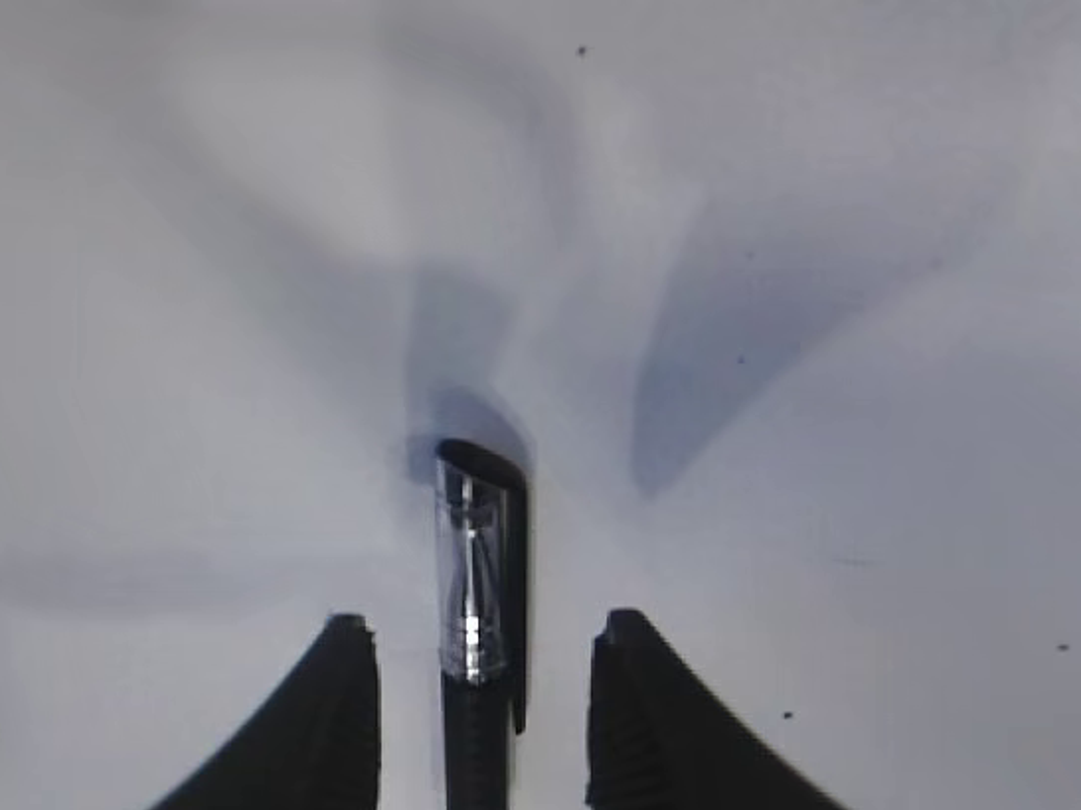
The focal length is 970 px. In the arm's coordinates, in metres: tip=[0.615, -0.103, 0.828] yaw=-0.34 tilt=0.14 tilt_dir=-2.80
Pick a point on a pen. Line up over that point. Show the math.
Pen: at (483, 591)
Spot straight below the gripper: (491, 547)
Gap right in the picture: about -0.002 m
Gap up in the picture: about -0.007 m
Picture right, in the arm's axes = (cos(yaw), sin(yaw)) = (cos(-0.34), sin(-0.34)) = (0.943, -0.333)
Picture up, in the arm's axes = (-sin(yaw), cos(yaw)) = (0.333, 0.943)
Move = gap right * picture right + gap up * picture up = -0.002 * (0.943, -0.333) + (-0.007) * (0.333, 0.943) = (-0.004, -0.006) m
Goal = tip + move = (0.615, -0.103) + (-0.004, -0.006) = (0.611, -0.109) m
Distance to move = sqrt((-0.004)^2 + (-0.006)^2) = 0.007 m
Lined up before moving (within 0.02 m)? 0.007 < 0.02, so yes
